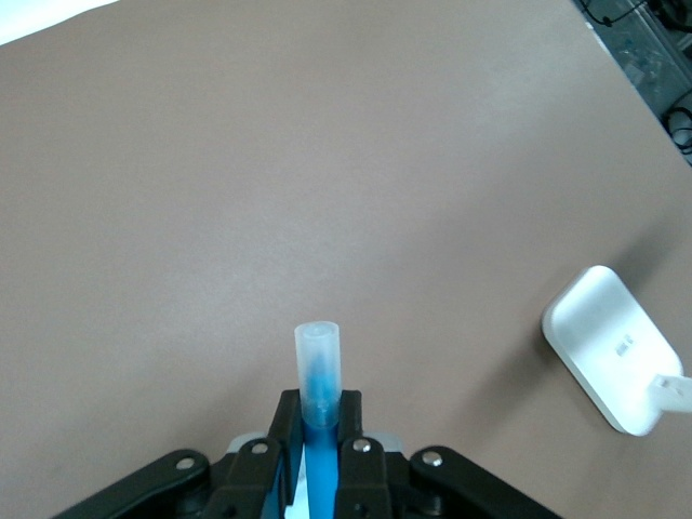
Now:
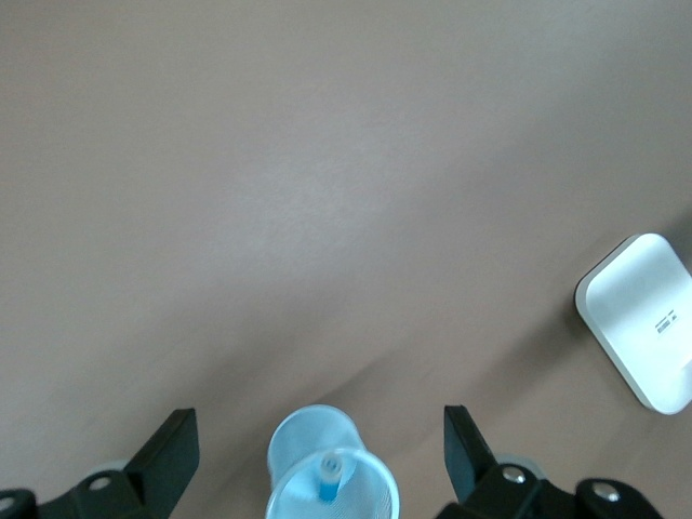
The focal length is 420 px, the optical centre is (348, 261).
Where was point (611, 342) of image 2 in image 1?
[578, 365]
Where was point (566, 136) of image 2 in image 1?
[519, 182]
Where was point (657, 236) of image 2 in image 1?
[606, 268]
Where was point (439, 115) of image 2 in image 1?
[409, 161]
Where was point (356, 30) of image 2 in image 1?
[332, 88]
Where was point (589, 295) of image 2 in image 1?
[555, 322]
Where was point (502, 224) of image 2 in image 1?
[471, 258]
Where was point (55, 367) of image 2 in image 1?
[23, 408]
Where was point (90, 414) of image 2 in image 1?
[58, 461]
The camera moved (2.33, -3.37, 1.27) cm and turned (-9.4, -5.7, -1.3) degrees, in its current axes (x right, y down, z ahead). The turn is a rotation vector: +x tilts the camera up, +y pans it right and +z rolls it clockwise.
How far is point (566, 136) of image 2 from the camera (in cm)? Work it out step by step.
Same point in image 1: (519, 182)
Lens distortion: small
With the camera's turn undone = (519, 182) rotated by (9.4, 5.7, 1.3) degrees = (582, 107)
Parallax in y = 107 - 136 = -29 px
Pixels from centre = 107 - 261 = -154 px
Depth = (focal length * move down - pixels from centre * move ahead) / parallax = (420 * (-3.37) - (-154) * 1.27) / (-29) = (-1415.4 - (-195.58)) / (-29) = -1219.82 / (-29) = 42.1 cm
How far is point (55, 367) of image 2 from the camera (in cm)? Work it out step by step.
Same point in image 1: (23, 408)
Lens distortion: small
With the camera's turn undone = (23, 408) rotated by (9.4, 5.7, 1.3) degrees = (94, 321)
Parallax in y = 321 - 367 = -46 px
Pixels from centre = 321 - 261 = 60 px
Depth = (focal length * move down - pixels from centre * move ahead) / parallax = (420 * (-3.37) - 60 * 1.27) / (-46) = (-1415.4 - 76.2) / (-46) = -1491.6 / (-46) = 32.4 cm
